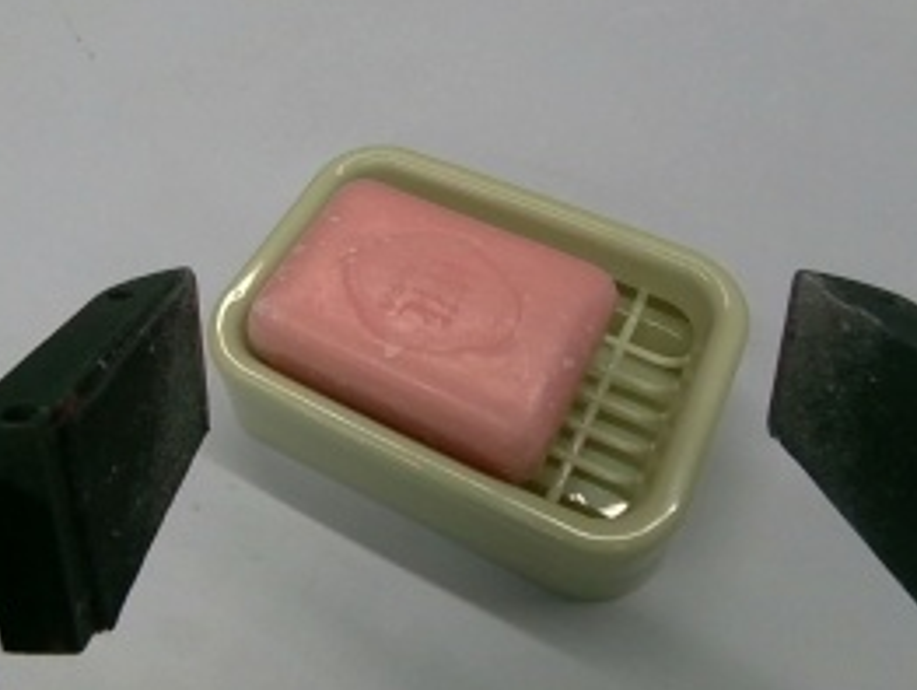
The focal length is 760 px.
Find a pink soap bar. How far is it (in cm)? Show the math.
Location: (425, 313)
Edge pixels: (294, 247), (576, 388)
Apparent size = √((576 - 294)² + (388 - 247)²) = 315 px
Actual size ≈ 7.5 cm
Depth = focal length × actual size / apparent size = 760 × 7.5 / 315 = 18.1 cm
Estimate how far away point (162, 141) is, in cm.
27.3
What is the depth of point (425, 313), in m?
0.175
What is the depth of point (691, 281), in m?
0.192
